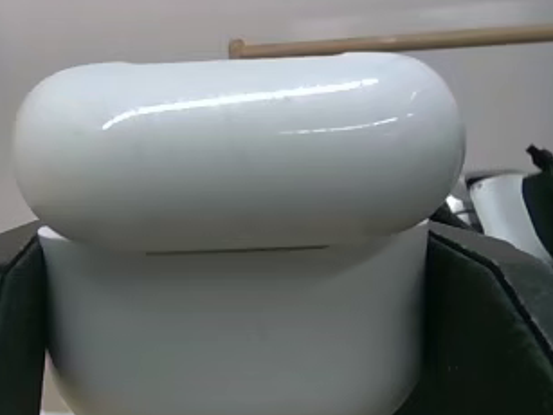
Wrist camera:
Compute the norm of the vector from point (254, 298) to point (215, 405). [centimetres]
1.5 centimetres
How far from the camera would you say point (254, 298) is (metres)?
0.088 metres
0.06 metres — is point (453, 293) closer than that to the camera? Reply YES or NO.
NO
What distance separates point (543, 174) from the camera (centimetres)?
34.9 centimetres
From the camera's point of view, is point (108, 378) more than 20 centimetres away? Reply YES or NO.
NO
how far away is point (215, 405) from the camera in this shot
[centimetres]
8.9 centimetres
